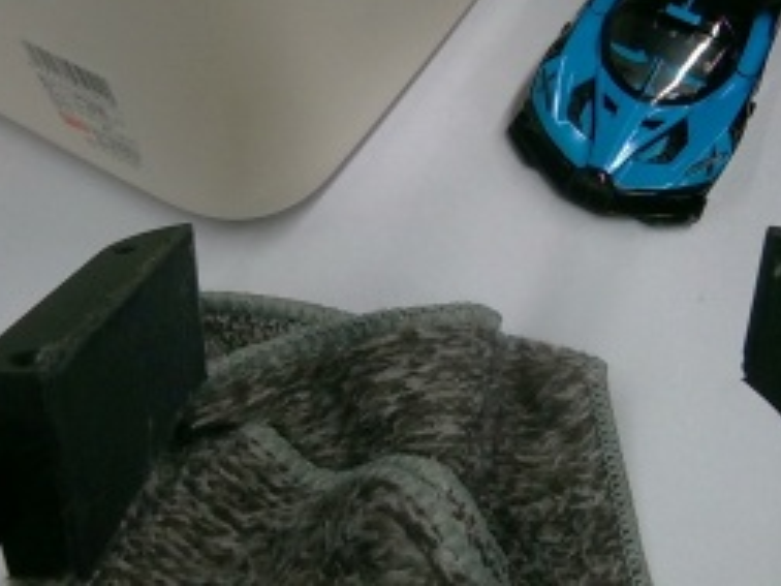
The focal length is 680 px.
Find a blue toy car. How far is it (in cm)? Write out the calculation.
Position in the image: (627, 128)
Opposite edges: (583, 9), (754, 91)
Size in pixels = √((754 − 583)² + (91 − 9)²) = 190 px
Actual size ≈ 6.3 cm
Distance from the camera = focal length × actual size / size in pixels = 680 × 6.3 / 190 = 22.5 cm
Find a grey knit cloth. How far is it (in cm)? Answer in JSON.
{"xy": [395, 454], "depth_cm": 13.7}
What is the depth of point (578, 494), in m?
0.16
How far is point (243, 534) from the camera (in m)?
0.14
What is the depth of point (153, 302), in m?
0.08
